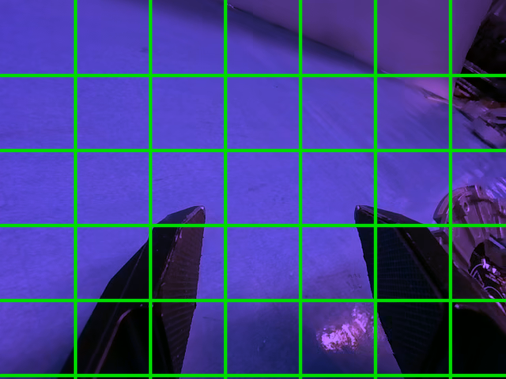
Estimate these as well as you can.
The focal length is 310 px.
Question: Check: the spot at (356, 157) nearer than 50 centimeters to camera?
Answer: Yes.

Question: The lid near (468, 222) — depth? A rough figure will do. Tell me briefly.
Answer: It's about 15 centimeters away.

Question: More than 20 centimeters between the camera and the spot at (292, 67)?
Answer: Yes.

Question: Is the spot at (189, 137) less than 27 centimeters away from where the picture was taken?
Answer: Yes.

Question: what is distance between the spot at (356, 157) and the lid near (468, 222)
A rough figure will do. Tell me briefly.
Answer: Estimated: 13 centimeters.

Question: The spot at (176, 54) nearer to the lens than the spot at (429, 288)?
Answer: No.

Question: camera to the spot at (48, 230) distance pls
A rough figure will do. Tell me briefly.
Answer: I'd estimate 11 centimeters.

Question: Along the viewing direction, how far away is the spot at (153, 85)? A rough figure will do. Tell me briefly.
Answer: Maybe 20 centimeters.

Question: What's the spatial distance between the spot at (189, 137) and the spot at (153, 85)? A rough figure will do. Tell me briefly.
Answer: Close to 5 centimeters.

